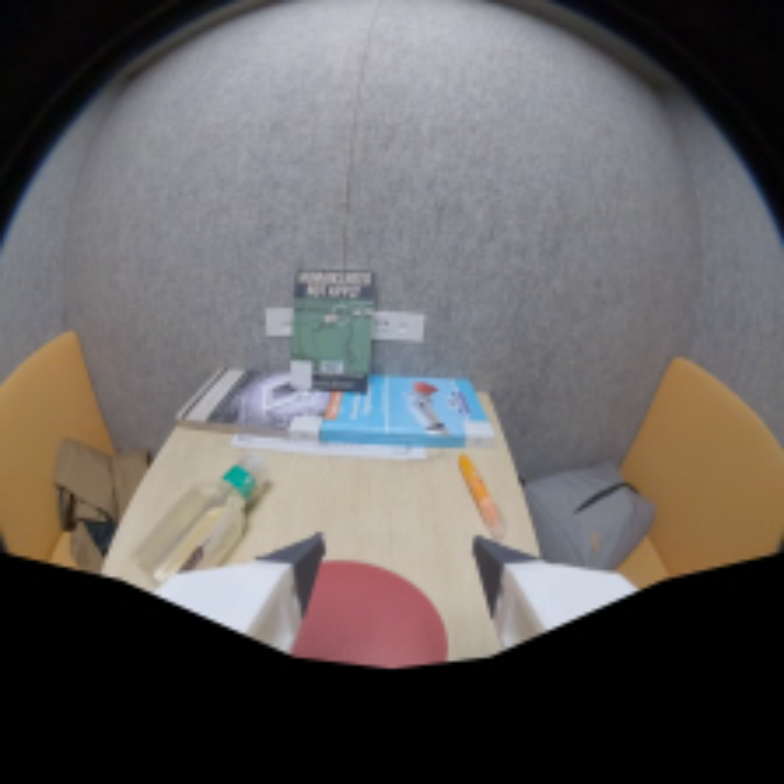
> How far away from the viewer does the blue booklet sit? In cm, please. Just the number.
48.1
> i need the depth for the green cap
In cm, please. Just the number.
28.7
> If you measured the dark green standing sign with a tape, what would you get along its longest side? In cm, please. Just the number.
20.5
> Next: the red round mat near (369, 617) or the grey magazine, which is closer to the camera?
red round mat
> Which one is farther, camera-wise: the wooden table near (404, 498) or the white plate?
white plate
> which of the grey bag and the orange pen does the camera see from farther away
grey bag
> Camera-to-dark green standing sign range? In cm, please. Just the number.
50.0
